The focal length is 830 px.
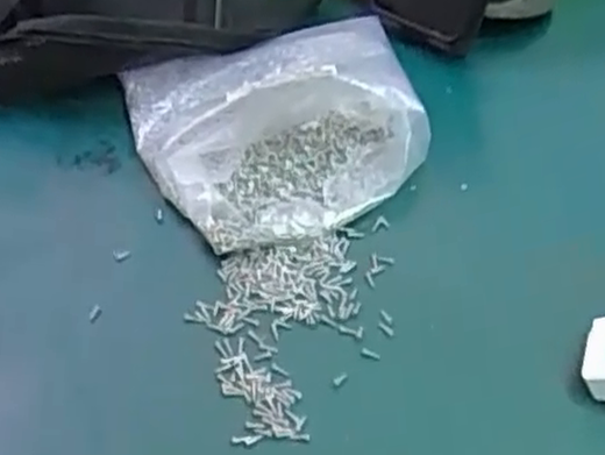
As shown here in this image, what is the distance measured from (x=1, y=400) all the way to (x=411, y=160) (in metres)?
0.24

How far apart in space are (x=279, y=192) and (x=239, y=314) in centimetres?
8.1

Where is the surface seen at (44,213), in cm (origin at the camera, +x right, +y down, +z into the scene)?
(-14.6, -0.8, 46.5)

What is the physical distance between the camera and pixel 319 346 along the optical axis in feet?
1.25

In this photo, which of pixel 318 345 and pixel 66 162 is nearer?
pixel 318 345

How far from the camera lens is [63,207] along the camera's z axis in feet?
1.52

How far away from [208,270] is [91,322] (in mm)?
63

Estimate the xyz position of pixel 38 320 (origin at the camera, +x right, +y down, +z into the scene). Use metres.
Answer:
(-0.130, 0.046, 0.404)

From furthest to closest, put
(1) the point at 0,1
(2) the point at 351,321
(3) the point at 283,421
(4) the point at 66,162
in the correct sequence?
(1) the point at 0,1 → (4) the point at 66,162 → (2) the point at 351,321 → (3) the point at 283,421

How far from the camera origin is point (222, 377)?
0.37 metres

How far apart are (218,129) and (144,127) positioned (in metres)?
0.06

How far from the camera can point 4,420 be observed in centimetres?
37.8

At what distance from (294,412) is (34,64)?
0.950 feet

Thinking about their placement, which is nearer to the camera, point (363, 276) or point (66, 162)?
point (363, 276)

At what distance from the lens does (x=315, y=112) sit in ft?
1.51

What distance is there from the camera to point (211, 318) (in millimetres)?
396

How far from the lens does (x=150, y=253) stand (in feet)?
1.40

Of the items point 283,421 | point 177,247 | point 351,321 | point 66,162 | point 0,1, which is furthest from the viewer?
point 0,1

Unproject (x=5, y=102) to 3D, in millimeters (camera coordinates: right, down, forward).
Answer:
(-193, -81, 531)

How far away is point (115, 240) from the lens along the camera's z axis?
0.44 m

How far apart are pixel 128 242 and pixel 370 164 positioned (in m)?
0.14

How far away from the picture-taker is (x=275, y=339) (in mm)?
385

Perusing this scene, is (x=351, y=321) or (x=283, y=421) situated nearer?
(x=283, y=421)
